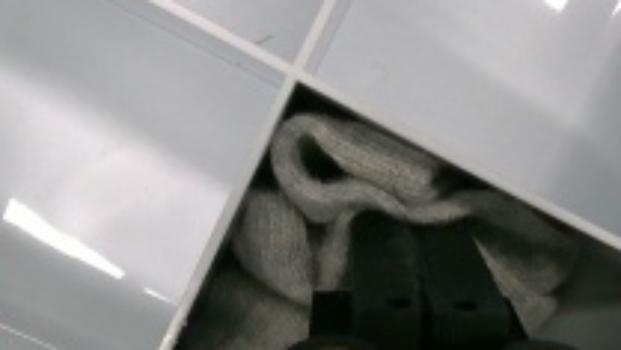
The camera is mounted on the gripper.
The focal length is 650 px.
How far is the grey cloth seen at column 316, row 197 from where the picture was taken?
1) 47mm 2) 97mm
2
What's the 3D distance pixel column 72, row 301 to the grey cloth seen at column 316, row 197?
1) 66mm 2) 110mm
1
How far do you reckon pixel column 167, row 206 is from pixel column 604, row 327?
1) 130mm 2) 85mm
2
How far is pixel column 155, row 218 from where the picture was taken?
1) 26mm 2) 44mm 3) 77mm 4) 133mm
4
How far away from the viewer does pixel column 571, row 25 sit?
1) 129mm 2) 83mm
1
